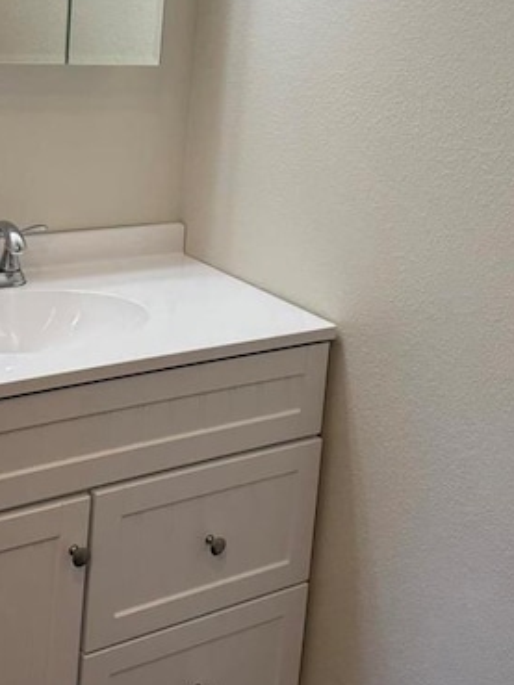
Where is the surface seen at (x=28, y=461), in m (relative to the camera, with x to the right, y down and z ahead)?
(-0.32, 0.16, 1.64)

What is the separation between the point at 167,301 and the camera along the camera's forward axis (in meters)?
2.00

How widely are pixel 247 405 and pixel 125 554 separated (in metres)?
0.29

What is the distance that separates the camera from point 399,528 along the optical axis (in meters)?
1.90

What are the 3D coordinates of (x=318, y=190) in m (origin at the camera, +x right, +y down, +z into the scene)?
(0.10, -0.26, 1.96)

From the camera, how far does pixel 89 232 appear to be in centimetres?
219

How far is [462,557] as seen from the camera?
5.92ft

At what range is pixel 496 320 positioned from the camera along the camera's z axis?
1692 mm

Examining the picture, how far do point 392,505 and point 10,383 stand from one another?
67 centimetres

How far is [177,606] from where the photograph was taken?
1.89m

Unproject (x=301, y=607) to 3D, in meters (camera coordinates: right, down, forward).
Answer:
(0.07, 0.44, 2.09)

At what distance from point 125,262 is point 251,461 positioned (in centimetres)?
52

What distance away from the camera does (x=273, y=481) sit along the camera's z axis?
6.44 feet

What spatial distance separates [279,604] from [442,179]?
0.78 metres

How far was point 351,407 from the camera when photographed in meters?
1.95

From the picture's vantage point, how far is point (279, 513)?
199cm

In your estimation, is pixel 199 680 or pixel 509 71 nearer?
pixel 509 71

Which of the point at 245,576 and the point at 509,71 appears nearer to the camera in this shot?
the point at 509,71

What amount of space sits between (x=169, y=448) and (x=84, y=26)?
77 centimetres

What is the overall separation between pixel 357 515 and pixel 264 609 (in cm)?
23

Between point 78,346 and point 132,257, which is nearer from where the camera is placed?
point 78,346
